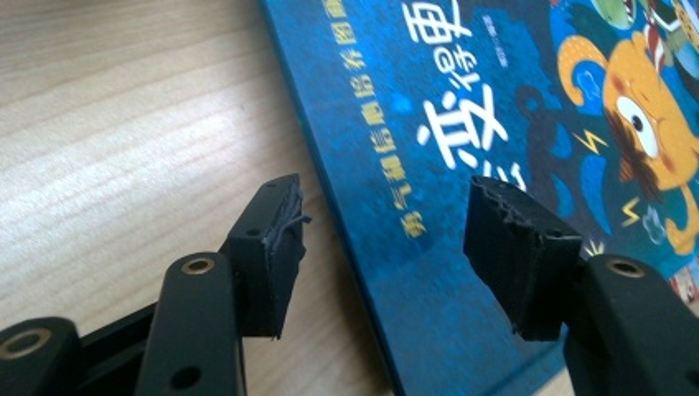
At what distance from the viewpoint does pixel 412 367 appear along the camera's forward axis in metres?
0.105

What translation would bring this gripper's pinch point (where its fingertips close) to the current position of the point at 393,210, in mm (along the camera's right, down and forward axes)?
(4, -2, 2)

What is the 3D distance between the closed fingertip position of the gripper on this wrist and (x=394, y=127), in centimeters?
3.3

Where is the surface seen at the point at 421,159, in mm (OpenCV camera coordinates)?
(26, -13, 125)

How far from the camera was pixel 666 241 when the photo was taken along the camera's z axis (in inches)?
7.27

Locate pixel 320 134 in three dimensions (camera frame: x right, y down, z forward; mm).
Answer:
(-8, -19, 108)

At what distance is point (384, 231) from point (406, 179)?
2.1 cm

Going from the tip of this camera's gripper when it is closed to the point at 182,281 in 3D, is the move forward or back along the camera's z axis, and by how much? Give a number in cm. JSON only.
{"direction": "back", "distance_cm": 4.8}

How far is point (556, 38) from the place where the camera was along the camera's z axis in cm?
17.5

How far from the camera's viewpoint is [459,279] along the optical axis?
11.9 cm

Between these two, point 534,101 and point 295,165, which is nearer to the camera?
point 295,165

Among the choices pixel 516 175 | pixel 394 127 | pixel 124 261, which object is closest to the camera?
pixel 124 261

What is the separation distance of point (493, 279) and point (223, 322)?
0.200ft

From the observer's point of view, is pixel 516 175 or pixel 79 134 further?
pixel 516 175

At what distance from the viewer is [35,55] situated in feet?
0.341

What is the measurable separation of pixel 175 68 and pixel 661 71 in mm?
267

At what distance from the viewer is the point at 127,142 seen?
4.28 inches

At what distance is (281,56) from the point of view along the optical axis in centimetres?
11.3

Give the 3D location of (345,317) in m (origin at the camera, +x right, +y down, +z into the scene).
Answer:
(-0.001, 0.042, 0.125)

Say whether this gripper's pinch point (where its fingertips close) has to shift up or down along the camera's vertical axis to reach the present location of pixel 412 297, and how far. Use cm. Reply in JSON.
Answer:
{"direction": "down", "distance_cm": 2.4}

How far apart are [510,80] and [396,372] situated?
13.0 cm

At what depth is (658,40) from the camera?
0.218 metres

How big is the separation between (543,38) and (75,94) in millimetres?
194

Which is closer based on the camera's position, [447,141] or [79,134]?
[79,134]

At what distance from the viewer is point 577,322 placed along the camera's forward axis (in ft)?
0.214

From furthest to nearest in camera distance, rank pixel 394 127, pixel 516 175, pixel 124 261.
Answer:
pixel 516 175 > pixel 394 127 > pixel 124 261

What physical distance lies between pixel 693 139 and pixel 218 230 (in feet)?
0.888
